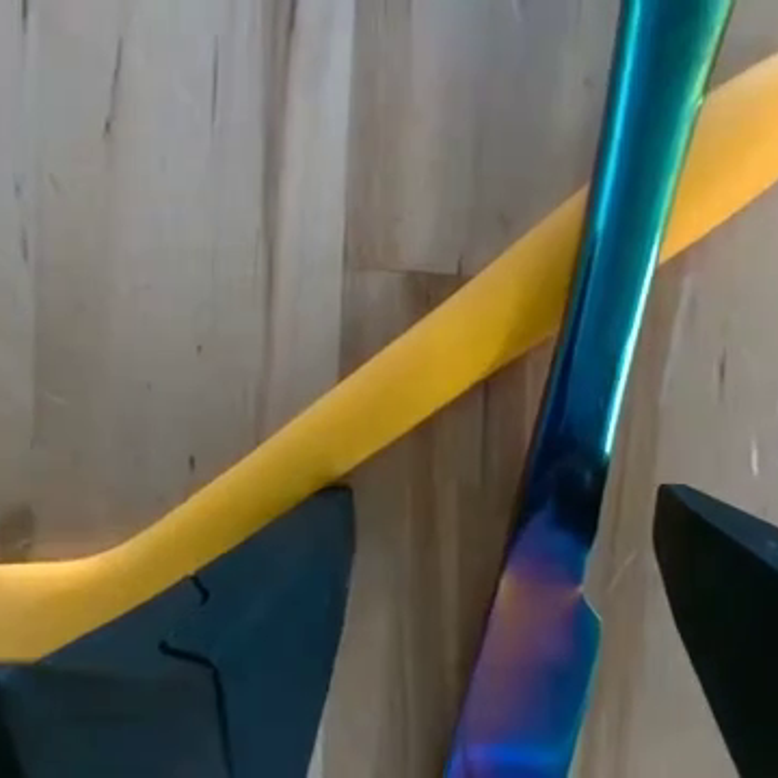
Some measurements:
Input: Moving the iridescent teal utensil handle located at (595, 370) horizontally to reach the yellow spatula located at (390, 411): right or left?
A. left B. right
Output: A
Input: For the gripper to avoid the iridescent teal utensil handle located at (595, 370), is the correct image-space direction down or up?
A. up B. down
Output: B
